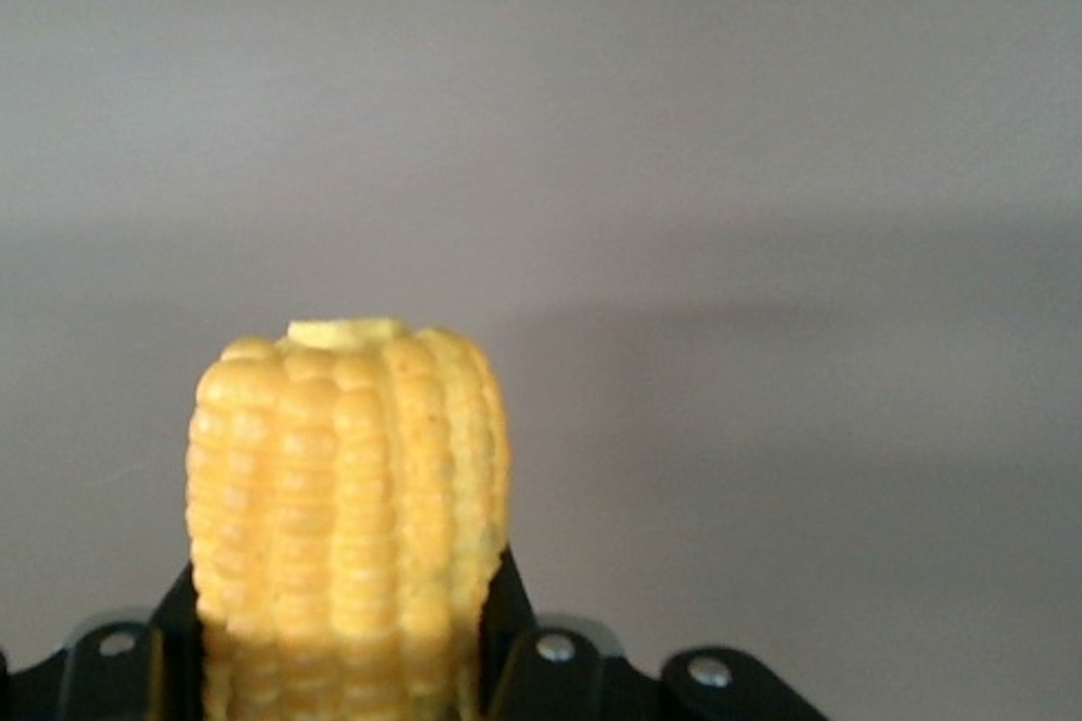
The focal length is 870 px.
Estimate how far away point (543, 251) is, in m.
0.263
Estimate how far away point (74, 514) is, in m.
0.313
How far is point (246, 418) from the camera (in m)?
0.115
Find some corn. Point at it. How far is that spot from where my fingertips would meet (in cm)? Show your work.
Where the fingertips would meet: pixel (363, 574), depth ≈ 16.4 cm
Corn: pixel (349, 452), depth ≈ 11.4 cm
Ahead = object depth - fingertip depth = 11.4 - 16.4 = -5.0 cm
Right of the fingertips ≈ 0.1 cm
Down from the fingertips ≈ -3.4 cm
Straight-line distance = √(ahead² + right² + down²) = √((-5.0)² + 0.1² + (-3.4)²) = 6.0 cm
